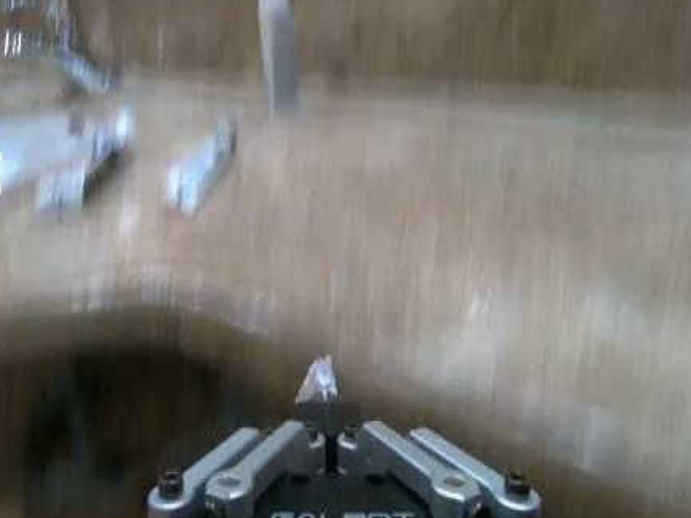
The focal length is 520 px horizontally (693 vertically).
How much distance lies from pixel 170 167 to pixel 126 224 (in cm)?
10.7

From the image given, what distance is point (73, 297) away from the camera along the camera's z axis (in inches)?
14.57

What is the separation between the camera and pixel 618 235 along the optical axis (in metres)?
0.356

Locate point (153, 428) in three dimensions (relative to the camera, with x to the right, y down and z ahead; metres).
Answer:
(-0.163, 0.107, 0.423)

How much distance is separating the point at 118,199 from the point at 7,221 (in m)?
0.108

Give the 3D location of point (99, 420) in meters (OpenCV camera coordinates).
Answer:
(-0.210, 0.103, 0.423)

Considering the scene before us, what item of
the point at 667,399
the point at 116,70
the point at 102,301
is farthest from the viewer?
the point at 116,70

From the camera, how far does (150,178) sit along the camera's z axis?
0.518 meters

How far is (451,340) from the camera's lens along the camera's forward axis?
29.0 centimetres

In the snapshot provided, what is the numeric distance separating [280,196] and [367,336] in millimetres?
184

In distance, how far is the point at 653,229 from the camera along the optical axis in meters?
0.359

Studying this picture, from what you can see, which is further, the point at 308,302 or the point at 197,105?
the point at 197,105

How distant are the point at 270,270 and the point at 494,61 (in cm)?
33.6

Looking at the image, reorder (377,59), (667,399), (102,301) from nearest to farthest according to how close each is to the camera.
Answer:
1. (667,399)
2. (102,301)
3. (377,59)

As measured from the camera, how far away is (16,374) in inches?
15.71

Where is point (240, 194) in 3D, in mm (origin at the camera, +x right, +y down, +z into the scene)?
(-96, -44, 464)

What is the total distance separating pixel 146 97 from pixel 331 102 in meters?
0.318

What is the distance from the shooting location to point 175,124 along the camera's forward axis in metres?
0.650

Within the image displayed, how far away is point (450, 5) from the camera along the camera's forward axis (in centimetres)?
57.3

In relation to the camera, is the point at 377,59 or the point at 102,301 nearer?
the point at 102,301

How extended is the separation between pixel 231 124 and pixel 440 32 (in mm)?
258

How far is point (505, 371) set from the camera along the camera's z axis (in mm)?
270
